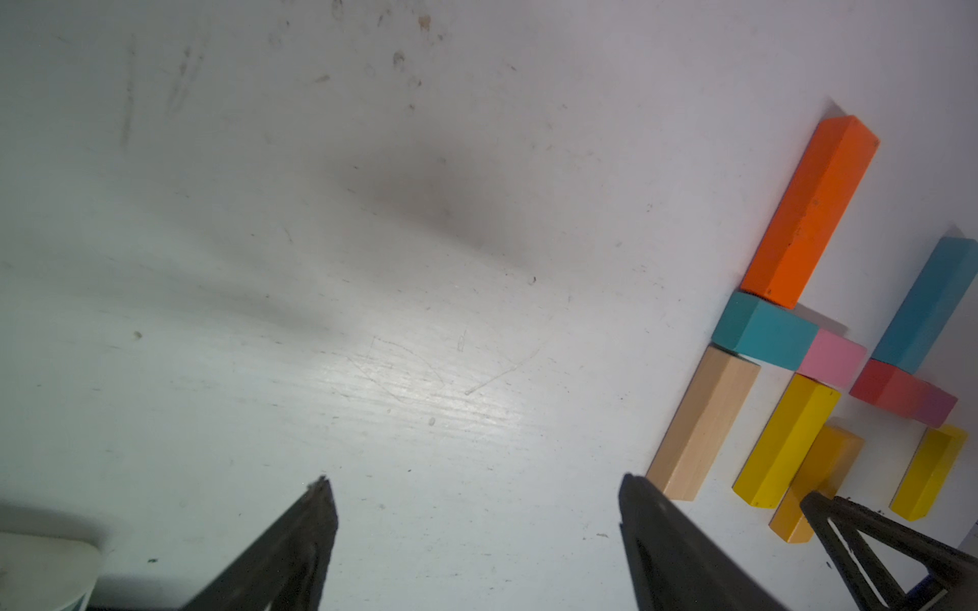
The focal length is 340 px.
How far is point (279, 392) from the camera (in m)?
0.135
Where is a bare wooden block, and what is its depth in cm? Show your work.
Position in the image: (725, 376)
Opposite edges: (675, 412), (725, 437)
Size in pixels = √((725 - 675)² + (437 - 412)²) = 56 px
Real size ≈ 3.3 cm
Depth = focal length × real size / size in pixels = 340 × 3.3 / 56 = 20.0 cm
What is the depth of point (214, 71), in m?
0.104
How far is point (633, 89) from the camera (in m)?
0.140
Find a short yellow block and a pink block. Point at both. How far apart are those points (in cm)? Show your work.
Short yellow block: pixel (803, 410), depth ≈ 22.1 cm
Pink block: pixel (833, 359), depth ≈ 21.3 cm
Difference in the image plane ≈ 3.4 cm
Depth difference = 22.1 - 21.3 = 0.8 cm
Total distance = √(difference in the image plane² + depth difference²) = √(3.4² + 0.8²) = 3.5 cm
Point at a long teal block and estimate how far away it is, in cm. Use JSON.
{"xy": [759, 329], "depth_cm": 18.2}
